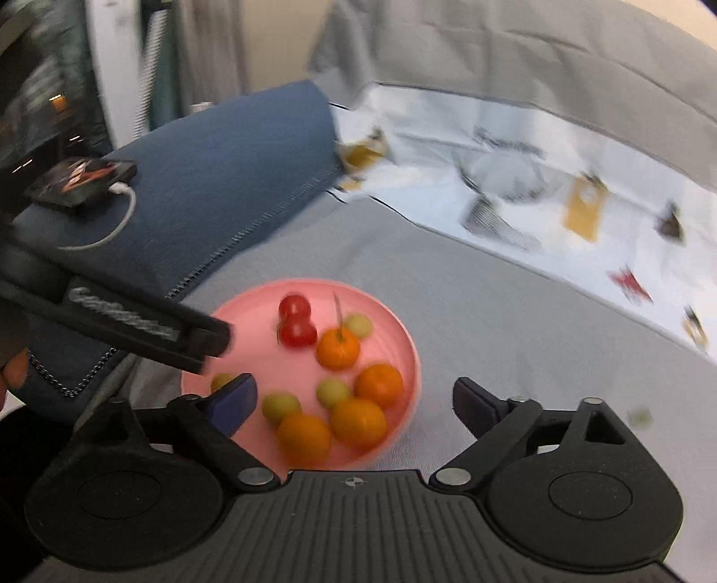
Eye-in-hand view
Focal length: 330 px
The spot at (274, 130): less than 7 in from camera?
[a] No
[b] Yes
[a] No
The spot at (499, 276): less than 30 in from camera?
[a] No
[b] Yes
[b] Yes
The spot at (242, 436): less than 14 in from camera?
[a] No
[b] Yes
[b] Yes
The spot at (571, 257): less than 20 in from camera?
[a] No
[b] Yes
[b] Yes
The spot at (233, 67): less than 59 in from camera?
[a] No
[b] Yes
[b] Yes
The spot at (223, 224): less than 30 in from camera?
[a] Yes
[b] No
[a] Yes
